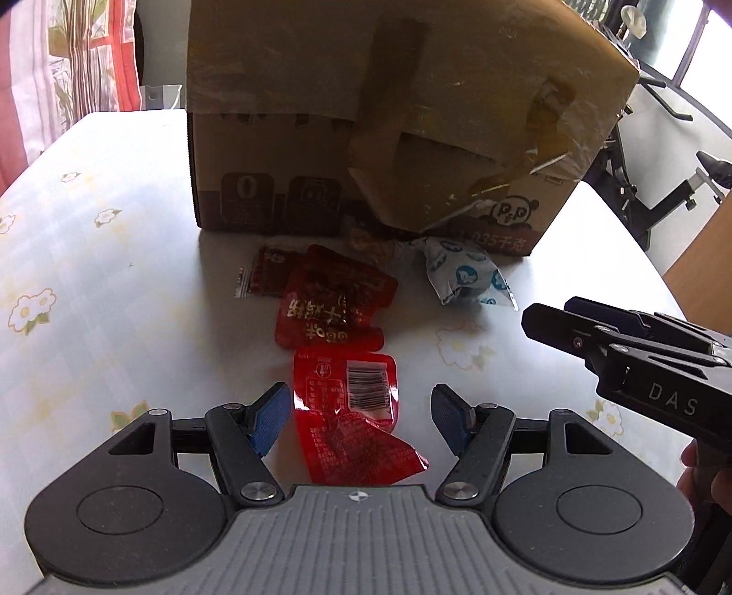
The floral cloth at (92, 275) lies at a distance from the barcode at (368, 385) of about 20.1 cm.
From where the picture was taken, point (289, 451) is about 15.3 cm away.
The floral cloth at (92, 275) appears at a camera distance of 18.3 cm.
Judging by eye, the barcode at (368, 385) is 17.9 cm from the camera.
The estimated depth of the cardboard box at (366, 137) from the camera is 17.6 cm.
The direct distance between point (289, 451) and the cardboard box at (366, 137) works out to 17.1 cm.
The distance between the lens and point (315, 303) is 19.7 cm.
